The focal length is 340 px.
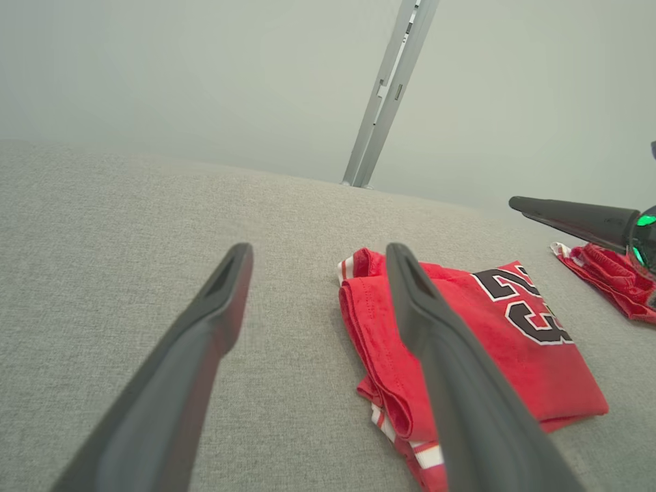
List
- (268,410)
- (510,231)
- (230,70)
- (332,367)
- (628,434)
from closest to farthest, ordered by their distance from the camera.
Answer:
(268,410)
(332,367)
(628,434)
(510,231)
(230,70)

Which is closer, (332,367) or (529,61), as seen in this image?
(332,367)

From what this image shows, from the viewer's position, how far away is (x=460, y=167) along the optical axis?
91.1 cm

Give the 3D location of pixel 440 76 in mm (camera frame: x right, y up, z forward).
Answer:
(262, 394, 768)

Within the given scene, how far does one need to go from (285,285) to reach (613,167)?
43.98 inches

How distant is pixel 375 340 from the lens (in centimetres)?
24.6

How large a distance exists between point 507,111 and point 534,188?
26.2 centimetres

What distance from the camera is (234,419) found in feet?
0.67

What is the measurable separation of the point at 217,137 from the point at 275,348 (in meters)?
0.63

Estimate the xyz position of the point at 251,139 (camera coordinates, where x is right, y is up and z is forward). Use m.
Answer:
(-0.179, 0.251, 0.759)

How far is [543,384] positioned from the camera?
269mm

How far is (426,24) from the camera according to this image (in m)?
0.70

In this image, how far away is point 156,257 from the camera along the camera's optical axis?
27.9cm

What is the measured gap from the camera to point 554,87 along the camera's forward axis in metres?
0.82

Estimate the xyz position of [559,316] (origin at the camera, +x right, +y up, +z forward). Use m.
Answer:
(0.264, -0.080, 0.389)

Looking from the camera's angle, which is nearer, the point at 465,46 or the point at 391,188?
the point at 465,46

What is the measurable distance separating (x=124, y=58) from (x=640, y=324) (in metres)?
0.95

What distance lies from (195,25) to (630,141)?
1.15m

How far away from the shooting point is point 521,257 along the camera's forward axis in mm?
484

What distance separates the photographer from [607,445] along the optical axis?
0.28 m

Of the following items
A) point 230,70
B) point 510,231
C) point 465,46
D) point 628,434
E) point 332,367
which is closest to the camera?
point 332,367

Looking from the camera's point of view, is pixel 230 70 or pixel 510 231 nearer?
pixel 510 231

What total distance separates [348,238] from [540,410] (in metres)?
0.23
